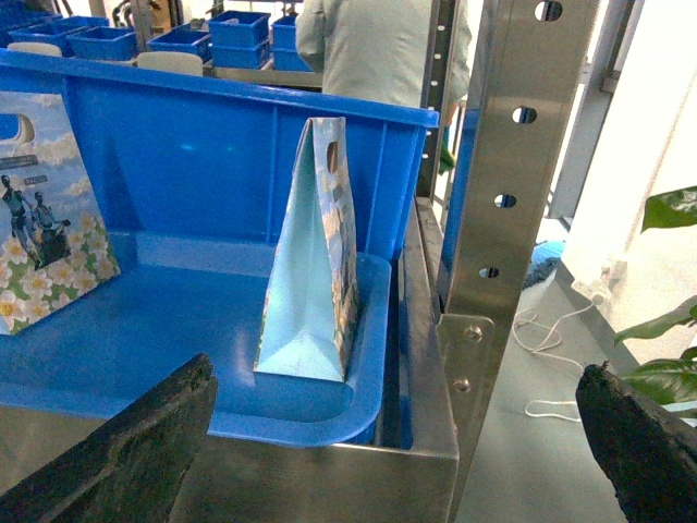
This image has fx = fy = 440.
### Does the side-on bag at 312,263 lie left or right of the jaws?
Should be left.

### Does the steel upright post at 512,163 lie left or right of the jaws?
Should be right.

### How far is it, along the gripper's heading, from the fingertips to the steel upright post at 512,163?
17.8 centimetres forward.

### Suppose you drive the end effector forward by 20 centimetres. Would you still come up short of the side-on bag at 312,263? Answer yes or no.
No.

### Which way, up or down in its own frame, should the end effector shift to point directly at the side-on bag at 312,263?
Move down.

